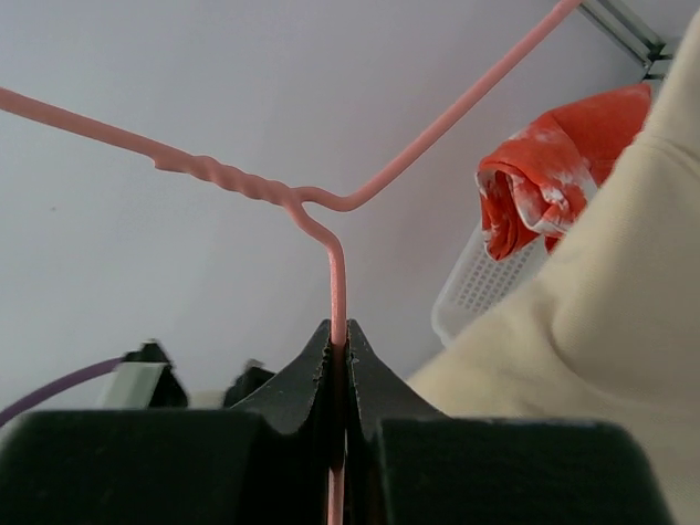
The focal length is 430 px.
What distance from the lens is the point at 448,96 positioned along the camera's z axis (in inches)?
24.15

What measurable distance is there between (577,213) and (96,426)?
1.332 feet

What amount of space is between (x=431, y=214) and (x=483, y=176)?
0.234 meters

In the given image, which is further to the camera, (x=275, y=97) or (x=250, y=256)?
(x=250, y=256)

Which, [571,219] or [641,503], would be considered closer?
[641,503]

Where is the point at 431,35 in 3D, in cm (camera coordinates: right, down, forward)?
(10.9, -30.2, 57.6)

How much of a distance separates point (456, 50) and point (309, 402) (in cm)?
62.1

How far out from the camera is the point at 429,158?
2.105ft

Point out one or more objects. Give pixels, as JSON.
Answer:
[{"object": "pink hanger", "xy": [333, 275]}]

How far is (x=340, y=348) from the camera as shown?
11.7cm

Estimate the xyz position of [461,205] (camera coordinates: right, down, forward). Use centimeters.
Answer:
(17.6, -9.0, 68.4)

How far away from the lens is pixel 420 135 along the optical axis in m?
0.617

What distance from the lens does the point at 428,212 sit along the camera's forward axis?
26.53 inches

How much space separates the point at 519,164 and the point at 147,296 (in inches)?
19.97

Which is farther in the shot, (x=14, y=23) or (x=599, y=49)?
(x=599, y=49)

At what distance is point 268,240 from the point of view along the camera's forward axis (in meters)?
0.624

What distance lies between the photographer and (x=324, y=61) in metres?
0.554

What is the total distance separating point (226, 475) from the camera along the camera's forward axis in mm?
31
